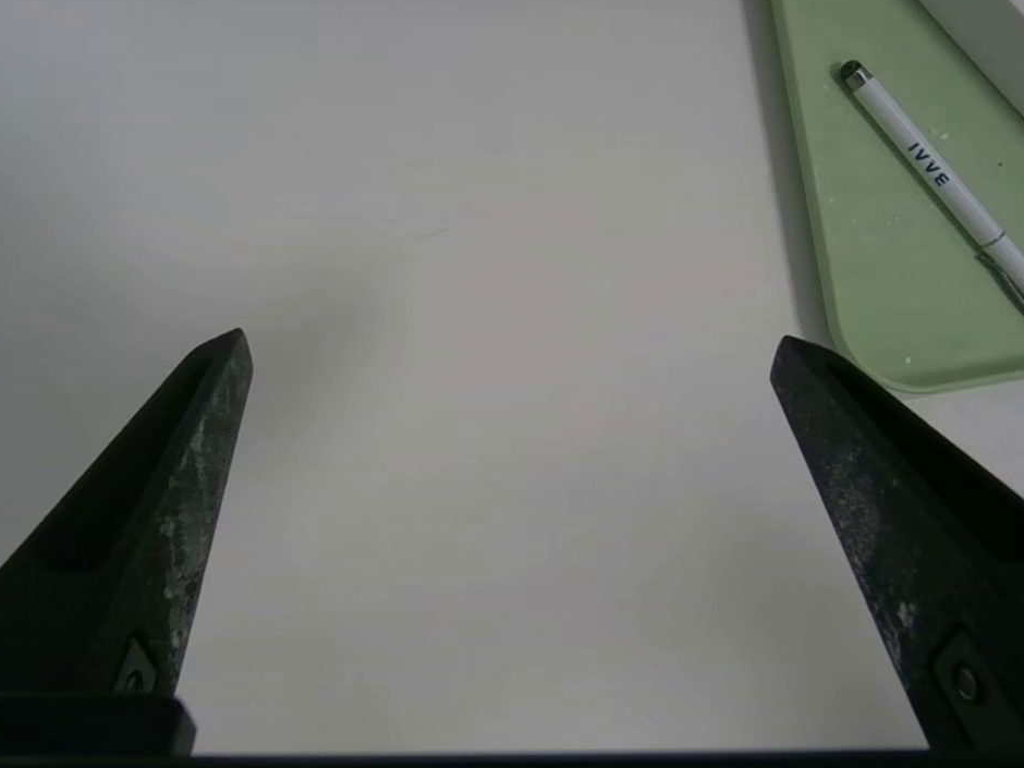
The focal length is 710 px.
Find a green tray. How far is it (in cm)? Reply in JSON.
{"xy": [929, 328], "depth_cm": 28.4}
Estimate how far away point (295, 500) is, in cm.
27.2
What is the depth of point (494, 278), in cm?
27.9
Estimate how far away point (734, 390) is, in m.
0.282
